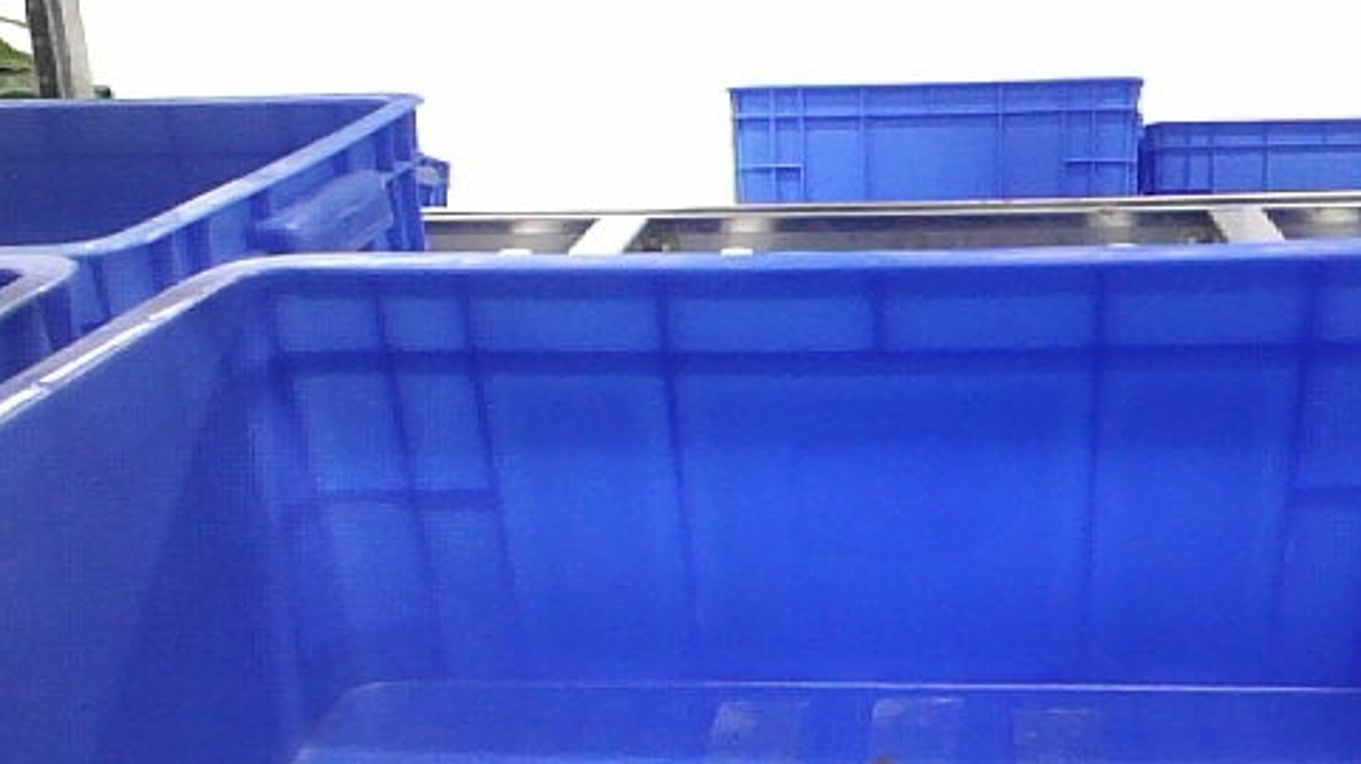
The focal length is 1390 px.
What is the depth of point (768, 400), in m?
0.457
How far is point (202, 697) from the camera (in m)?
0.420
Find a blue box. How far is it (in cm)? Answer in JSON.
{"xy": [154, 174], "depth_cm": 78.3}
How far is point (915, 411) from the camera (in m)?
0.455
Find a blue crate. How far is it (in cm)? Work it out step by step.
Position in the image: (889, 142)
Endpoints: (738, 146), (1137, 136)
Apparent span = sqrt((1137 - 738)^2 + (146 - 136)^2) = 399 px
True span ≈ 42.1 cm
Distance from the camera = focal length * true span / apparent span = 1390 * 42.1 / 399 = 146.7 cm
